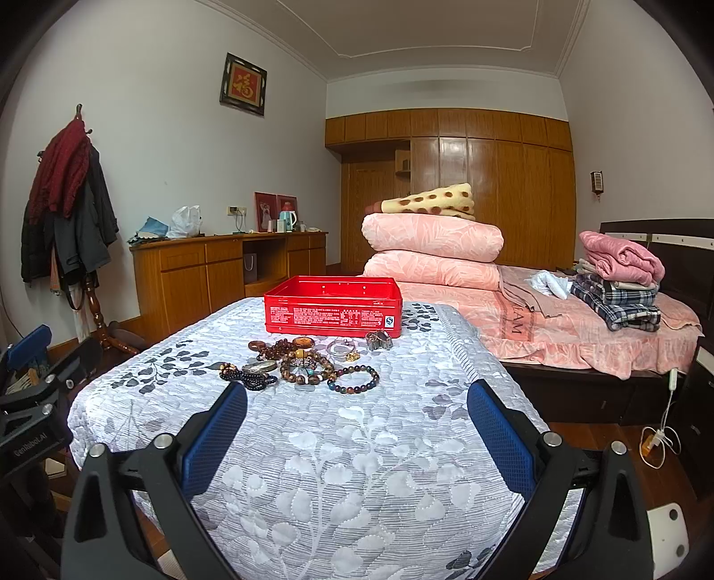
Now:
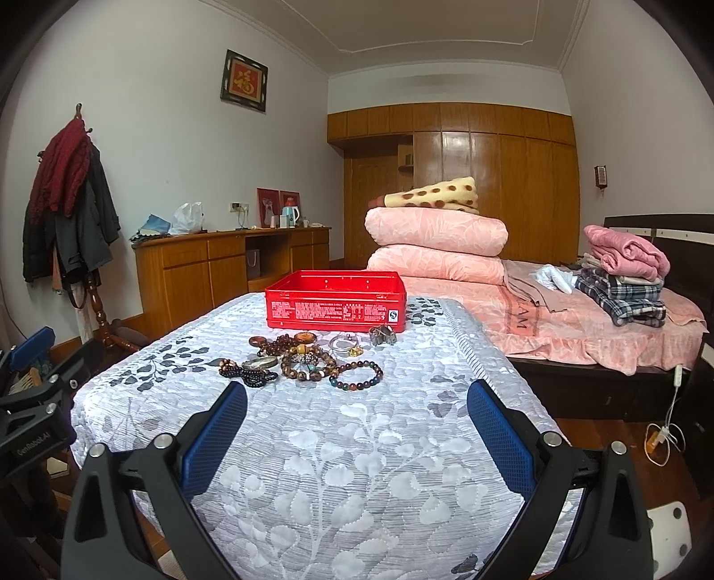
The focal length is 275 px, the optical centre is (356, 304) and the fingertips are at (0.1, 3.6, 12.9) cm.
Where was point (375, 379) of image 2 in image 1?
[372, 383]
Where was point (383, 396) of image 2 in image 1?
[380, 400]
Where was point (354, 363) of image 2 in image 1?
[351, 367]
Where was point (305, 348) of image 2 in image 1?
[303, 352]
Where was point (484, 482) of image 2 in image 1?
[477, 481]
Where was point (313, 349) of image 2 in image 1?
[312, 354]
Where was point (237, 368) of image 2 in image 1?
[237, 372]
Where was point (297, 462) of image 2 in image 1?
[298, 462]
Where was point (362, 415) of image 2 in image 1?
[359, 417]
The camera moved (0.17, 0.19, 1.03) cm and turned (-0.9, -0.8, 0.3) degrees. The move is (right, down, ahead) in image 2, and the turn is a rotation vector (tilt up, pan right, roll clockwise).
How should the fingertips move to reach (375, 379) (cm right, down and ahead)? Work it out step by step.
In image 1: (372, 383)
Lens distortion: small
Without the rotation = (372, 383) rotated by (0.9, 0.8, -0.3) degrees = (376, 378)
Disparity in x = 376 - 375 = 1 px, too small to triangulate
Depth by eye ~ 31.0 cm
Right of the camera ~ 2.1 cm
Down from the camera ~ 8.7 cm
Offset = (right, down, depth) - fingertips = (2.1, 8.7, 31.0) - (0.1, 3.6, 12.9) = (2.0, 5.1, 18.1) cm
Is that point where the fingertips would close? no
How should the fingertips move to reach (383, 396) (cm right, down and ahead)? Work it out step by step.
In image 1: (380, 400)
Lens distortion: small
Without the rotation = (380, 400) rotated by (0.9, 0.8, -0.3) degrees = (384, 395)
Disparity in x = 384 - 383 = 1 px, too small to triangulate
Depth by eye ~ 28.1 cm
Right of the camera ~ 2.8 cm
Down from the camera ~ 9.9 cm
Offset = (right, down, depth) - fingertips = (2.8, 9.9, 28.1) - (0.1, 3.6, 12.9) = (2.7, 6.3, 15.2) cm
Is that point where the fingertips would close? no
